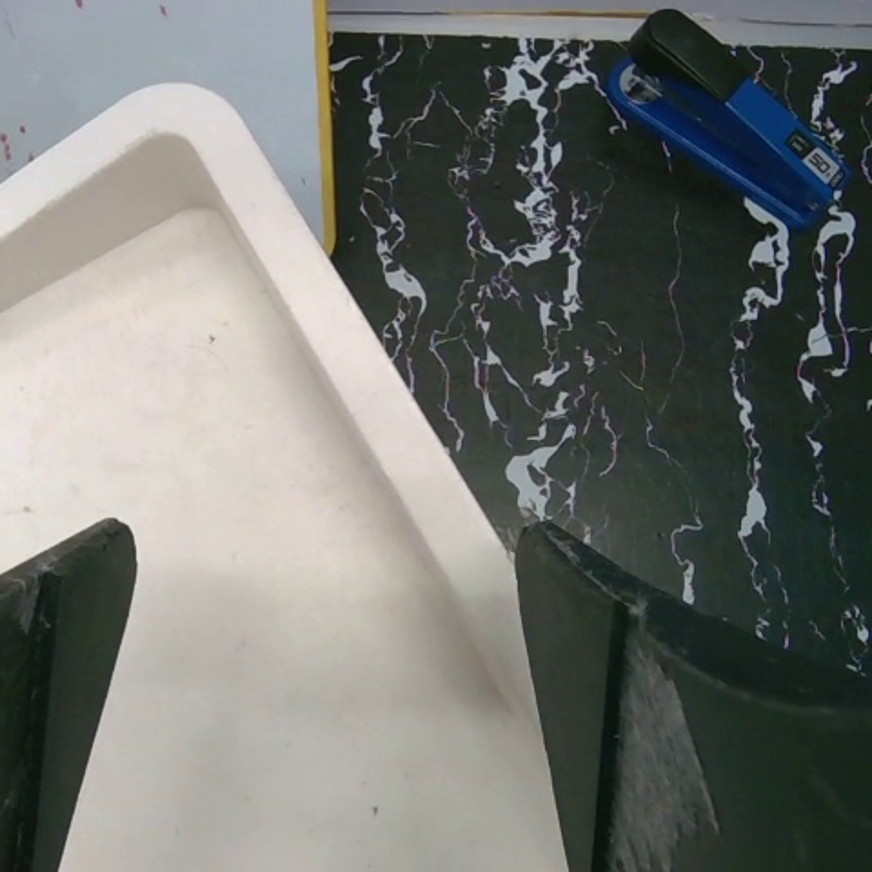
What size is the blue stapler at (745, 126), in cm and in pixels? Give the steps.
Actual size ≈ 14.3 cm
Edge pixels: (629, 48), (838, 190)
Size in pixels = √((838 - 629)² + (190 - 48)²) = 253 px
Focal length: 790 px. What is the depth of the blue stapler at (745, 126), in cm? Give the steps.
Depth = focal length × actual size / size in pixels = 790 × 14.3 / 253 = 44.7 cm
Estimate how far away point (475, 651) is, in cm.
19.8
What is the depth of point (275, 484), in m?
0.212
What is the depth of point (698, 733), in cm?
6.7
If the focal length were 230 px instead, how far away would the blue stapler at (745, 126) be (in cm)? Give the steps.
Depth = focal length × actual size / size in pixels = 230 × 14.3 / 253 = 13.0 cm
